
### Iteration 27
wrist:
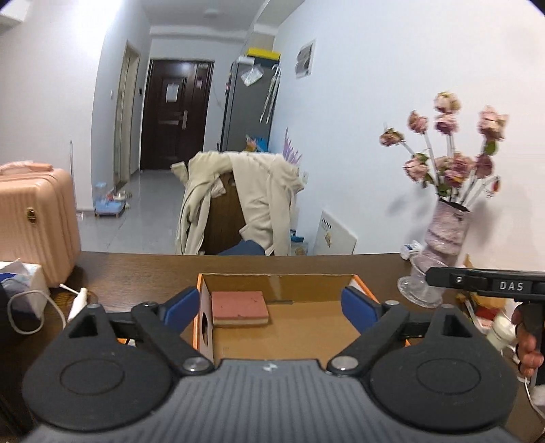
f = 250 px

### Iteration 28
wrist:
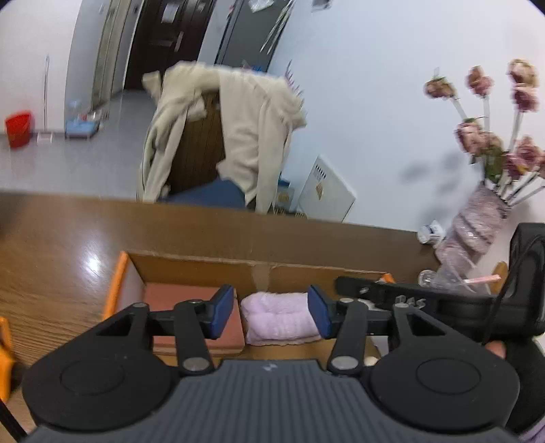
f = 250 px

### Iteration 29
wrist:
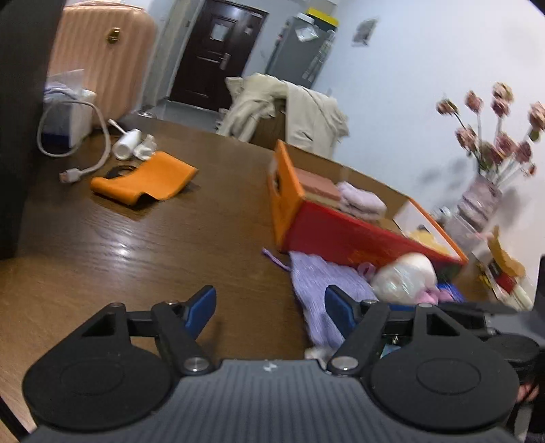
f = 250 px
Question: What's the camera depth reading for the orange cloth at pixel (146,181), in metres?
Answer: Maybe 0.279 metres.

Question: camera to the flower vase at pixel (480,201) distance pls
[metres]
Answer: The flower vase at pixel (480,201) sits about 0.615 metres away.

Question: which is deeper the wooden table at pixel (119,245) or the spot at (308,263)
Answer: I think the spot at (308,263).

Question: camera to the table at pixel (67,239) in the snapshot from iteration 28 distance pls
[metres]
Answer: The depth is 0.269 metres.

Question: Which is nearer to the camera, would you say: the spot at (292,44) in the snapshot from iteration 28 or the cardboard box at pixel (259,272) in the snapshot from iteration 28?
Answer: Looks like the cardboard box at pixel (259,272) in the snapshot from iteration 28.

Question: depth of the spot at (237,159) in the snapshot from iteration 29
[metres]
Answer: The depth is 0.479 metres.

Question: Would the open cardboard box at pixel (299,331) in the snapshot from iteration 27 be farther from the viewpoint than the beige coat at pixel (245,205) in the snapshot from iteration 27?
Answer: no

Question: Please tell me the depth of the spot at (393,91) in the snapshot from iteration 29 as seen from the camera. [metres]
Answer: Roughly 1.299 metres.

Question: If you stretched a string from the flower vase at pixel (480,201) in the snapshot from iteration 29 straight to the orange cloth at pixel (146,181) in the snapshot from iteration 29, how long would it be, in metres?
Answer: Looks like 0.893 metres.

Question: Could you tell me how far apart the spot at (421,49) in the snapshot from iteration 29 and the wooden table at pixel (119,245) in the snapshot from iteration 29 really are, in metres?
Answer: Straight line: 1.724 metres.

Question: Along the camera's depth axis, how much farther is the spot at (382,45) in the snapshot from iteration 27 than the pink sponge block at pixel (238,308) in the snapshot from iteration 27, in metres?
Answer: by 0.549 metres

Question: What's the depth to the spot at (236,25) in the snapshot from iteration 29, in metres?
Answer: About 3.342 metres from the camera.

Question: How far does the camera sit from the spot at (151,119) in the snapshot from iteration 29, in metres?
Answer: The camera is 0.512 metres from the spot at (151,119) in the snapshot from iteration 29.

